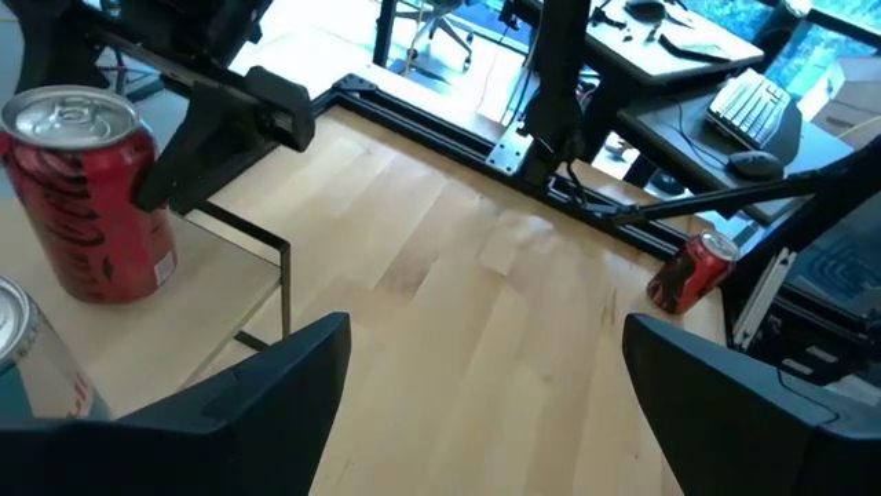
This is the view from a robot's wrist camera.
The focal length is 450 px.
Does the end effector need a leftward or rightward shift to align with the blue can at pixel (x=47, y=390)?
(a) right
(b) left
b
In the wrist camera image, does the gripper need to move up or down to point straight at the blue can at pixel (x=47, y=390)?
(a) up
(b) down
b
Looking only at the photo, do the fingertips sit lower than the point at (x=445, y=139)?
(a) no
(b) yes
b
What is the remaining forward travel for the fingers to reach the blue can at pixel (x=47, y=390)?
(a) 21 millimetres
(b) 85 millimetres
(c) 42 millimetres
c
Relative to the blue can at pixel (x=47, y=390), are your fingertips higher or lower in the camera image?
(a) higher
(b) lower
a
